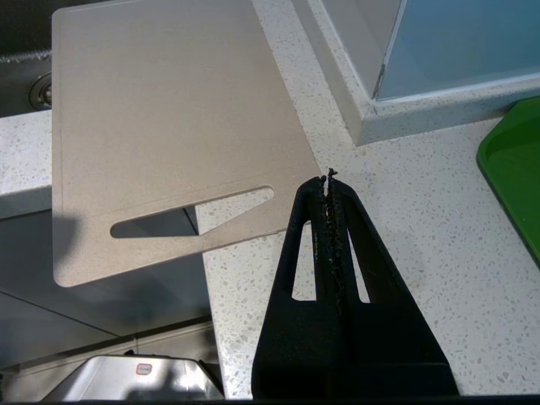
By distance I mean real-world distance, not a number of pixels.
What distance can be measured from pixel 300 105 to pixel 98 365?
0.84 m

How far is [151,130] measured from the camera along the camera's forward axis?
15.11 inches

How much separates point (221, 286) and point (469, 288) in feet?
0.69

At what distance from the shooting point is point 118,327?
37.92 inches

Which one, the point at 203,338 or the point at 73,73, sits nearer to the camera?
the point at 73,73

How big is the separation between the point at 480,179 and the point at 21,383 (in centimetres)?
140.5

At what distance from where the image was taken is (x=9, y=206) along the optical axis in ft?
1.22

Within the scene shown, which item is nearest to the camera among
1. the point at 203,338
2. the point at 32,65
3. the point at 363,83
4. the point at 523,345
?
the point at 523,345

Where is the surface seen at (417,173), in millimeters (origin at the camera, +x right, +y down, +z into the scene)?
(148, -29, 348)

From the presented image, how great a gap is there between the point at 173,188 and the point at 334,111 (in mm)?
187

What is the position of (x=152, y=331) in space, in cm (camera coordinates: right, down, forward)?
(-37.7, 42.0, 119.3)

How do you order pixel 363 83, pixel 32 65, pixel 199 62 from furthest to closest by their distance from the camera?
pixel 32 65
pixel 199 62
pixel 363 83

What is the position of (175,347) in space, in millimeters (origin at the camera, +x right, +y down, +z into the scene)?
(-300, 468, 1174)

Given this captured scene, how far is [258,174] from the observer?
1.153 ft

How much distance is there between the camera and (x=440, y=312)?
0.931 ft

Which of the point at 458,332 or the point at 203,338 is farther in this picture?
the point at 203,338

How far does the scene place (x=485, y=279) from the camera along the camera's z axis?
0.30 metres

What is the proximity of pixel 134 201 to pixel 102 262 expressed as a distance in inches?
2.42

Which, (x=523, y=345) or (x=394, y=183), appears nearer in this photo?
(x=523, y=345)

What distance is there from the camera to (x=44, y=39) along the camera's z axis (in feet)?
2.58

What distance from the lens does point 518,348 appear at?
0.27 m

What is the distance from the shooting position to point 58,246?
12.85 inches

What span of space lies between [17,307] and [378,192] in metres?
0.67
